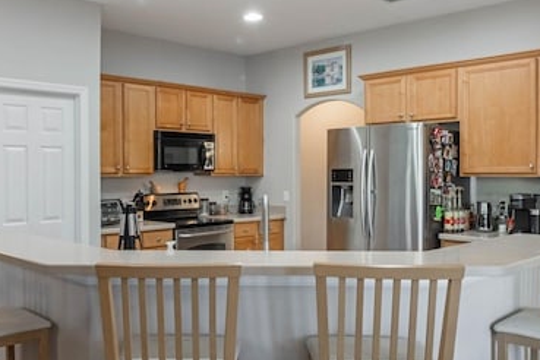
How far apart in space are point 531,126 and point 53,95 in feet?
12.4

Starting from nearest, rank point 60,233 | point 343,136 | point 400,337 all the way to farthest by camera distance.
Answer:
point 400,337 < point 60,233 < point 343,136

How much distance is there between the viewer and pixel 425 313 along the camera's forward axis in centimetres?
225

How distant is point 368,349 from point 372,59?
420 centimetres

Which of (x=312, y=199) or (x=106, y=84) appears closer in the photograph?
(x=106, y=84)

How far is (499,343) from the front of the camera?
8.04ft

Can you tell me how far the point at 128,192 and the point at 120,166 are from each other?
0.54m

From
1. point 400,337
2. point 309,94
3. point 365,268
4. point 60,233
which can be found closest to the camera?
point 365,268

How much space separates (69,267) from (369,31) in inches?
179

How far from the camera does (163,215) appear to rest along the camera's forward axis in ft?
19.2

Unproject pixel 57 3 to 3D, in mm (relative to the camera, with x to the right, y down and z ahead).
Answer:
(-1684, -1398, 4351)

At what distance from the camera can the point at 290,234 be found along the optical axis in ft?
21.6

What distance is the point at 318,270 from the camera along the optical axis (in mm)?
1767

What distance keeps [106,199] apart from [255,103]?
7.12 ft

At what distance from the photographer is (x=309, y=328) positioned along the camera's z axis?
218 cm

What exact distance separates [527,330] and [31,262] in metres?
2.01

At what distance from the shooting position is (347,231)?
17.0 ft

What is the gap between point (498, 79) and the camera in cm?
474

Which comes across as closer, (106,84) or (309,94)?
(106,84)

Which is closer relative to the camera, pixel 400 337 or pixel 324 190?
pixel 400 337

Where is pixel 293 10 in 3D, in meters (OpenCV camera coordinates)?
(0.20, -1.49, 5.02)

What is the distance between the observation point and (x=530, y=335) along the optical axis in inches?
93.3

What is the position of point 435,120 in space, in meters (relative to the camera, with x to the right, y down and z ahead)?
(1.44, -0.52, 5.08)
